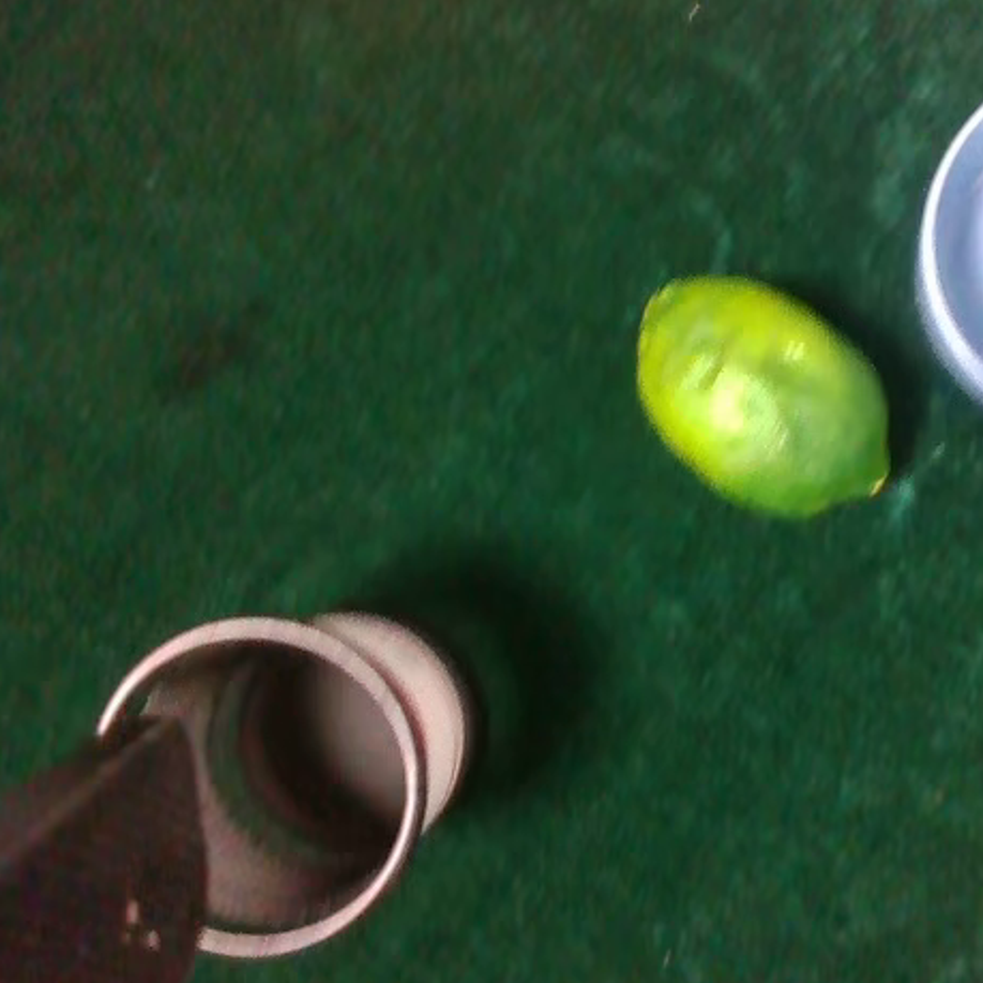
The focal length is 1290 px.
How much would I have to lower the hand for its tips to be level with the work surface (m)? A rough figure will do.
~0.31m
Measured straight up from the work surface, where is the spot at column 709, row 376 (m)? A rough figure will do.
~0.06m
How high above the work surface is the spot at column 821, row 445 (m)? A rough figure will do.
~0.06m
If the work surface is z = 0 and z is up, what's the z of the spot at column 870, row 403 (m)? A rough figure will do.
~0.05m
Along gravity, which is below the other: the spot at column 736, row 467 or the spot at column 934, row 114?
The spot at column 934, row 114
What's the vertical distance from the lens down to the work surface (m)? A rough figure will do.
~0.43m
